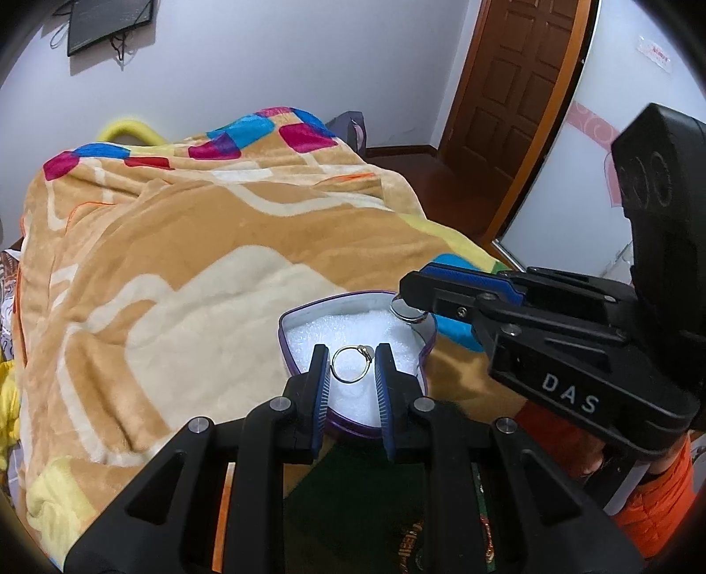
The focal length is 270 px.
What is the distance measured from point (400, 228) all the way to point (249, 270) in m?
0.164

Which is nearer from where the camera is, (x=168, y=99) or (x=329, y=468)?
(x=329, y=468)

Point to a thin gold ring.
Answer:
(342, 368)

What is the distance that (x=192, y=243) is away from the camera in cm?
20.7

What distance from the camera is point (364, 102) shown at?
4.489 feet

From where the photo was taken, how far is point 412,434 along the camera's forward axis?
69 mm

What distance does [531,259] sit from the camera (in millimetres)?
1025

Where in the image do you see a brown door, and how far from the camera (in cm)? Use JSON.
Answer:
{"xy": [508, 80], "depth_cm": 114.3}

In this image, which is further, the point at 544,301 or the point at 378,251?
the point at 378,251

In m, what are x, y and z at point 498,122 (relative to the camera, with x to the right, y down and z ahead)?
(0.958, -1.070, 1.374)

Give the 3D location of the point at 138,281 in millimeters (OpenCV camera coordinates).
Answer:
(-183, -2, 178)

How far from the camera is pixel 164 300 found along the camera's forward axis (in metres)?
0.179

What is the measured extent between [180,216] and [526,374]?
0.280 metres

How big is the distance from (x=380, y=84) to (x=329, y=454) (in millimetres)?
1773

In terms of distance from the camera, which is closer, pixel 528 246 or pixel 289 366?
pixel 289 366

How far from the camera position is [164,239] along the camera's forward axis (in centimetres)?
19.9

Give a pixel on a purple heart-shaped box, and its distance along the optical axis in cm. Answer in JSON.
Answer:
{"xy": [424, 353], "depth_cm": 15.3}

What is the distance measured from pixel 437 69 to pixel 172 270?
2.037 meters

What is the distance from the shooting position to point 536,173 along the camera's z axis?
33.58 inches

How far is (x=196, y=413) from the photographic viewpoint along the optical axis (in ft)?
0.449

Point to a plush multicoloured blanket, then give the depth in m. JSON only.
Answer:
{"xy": [176, 247], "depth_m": 0.200}
